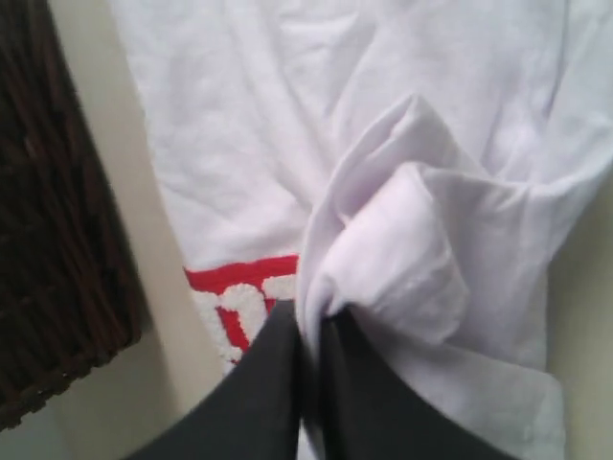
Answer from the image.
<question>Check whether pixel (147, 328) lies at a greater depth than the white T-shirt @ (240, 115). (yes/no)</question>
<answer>Yes.</answer>
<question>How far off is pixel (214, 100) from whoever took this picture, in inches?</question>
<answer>Approximately 9.4 inches.</answer>
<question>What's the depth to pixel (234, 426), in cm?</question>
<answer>Approximately 6.6 centimetres.</answer>
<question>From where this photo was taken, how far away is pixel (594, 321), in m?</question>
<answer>Approximately 0.179 metres.</answer>
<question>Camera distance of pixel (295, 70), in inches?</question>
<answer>Approximately 8.0 inches.</answer>
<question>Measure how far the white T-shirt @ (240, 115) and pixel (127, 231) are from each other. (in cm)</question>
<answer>Approximately 14.6 centimetres.</answer>
